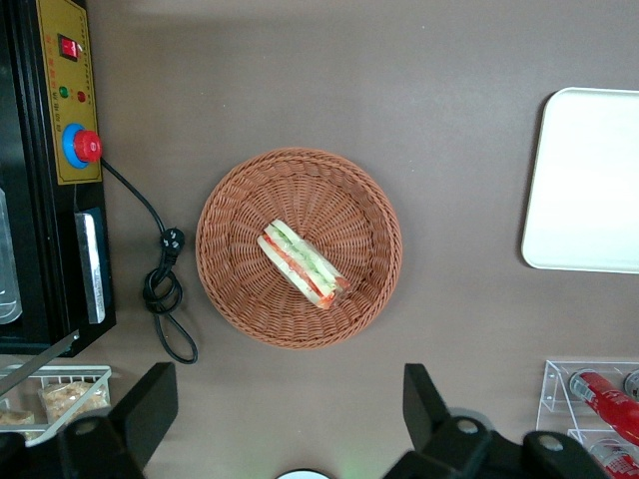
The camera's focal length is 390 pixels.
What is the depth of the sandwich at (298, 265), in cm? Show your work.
Actual size: about 5.5 cm
Edge pixels: (286, 278), (315, 249)
Apparent size = sqrt((315 - 286)^2 + (278 - 249)^2) = 41 px
Depth = focal length * actual size / apparent size = 390 * 5.5 / 41 = 52.3 cm
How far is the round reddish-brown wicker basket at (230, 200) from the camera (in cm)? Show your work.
Actual size: about 29.2 cm
Edge pixels: (196, 248), (401, 248)
Apparent size = 401 - 196 = 205 px
Depth = focal length * actual size / apparent size = 390 * 29.2 / 205 = 55.6 cm
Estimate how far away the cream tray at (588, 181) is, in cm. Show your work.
Actual size: about 27.0 cm
Edge pixels: (580, 88), (580, 269)
Apparent size = 269 - 88 = 181 px
Depth = focal length * actual size / apparent size = 390 * 27.0 / 181 = 58.2 cm
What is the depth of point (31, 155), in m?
0.447
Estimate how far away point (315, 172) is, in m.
0.556
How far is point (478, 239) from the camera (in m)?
0.597
